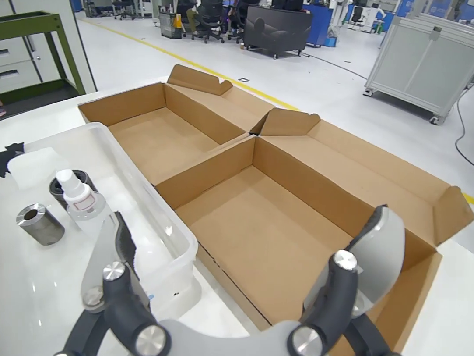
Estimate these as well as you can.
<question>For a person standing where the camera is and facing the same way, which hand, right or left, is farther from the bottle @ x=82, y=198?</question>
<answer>right</answer>
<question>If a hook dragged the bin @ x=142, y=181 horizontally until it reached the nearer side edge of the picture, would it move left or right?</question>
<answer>left</answer>
